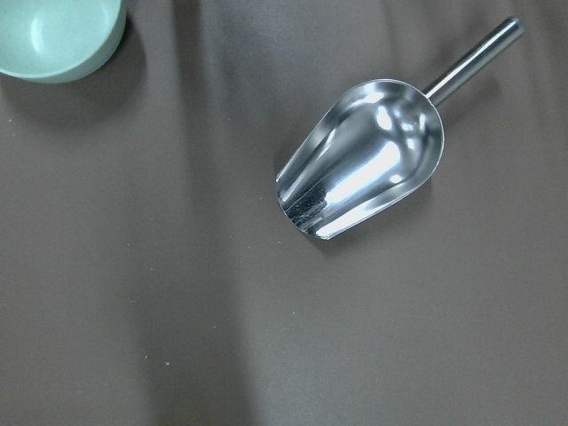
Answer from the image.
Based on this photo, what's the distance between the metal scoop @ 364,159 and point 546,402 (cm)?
About 26.0 cm apart.

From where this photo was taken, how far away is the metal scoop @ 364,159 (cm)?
Around 34.0 cm.

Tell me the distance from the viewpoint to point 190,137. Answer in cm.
Somewhere near 36.8 cm.

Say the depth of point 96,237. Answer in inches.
That's 14.2 in.

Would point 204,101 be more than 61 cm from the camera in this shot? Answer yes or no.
no

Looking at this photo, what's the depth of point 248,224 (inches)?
It's roughly 14.2 in from the lens.

